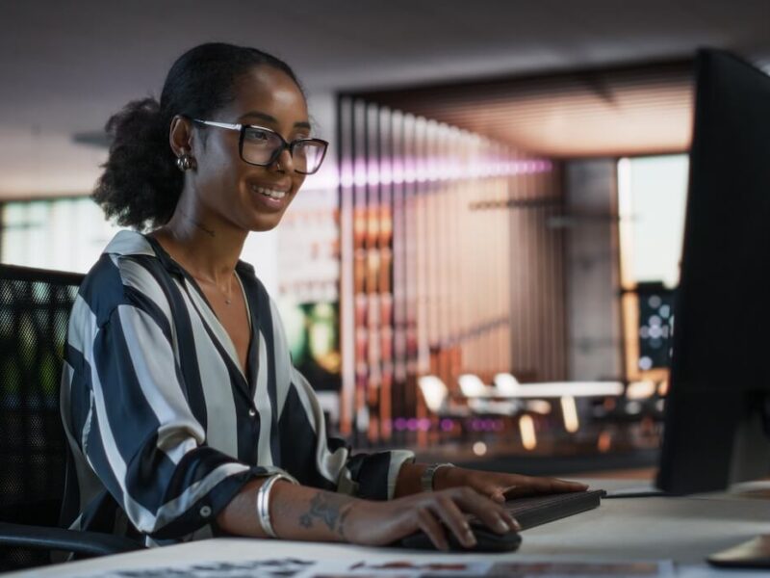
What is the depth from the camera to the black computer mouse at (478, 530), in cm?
140.2
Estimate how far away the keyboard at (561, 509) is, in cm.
165.2
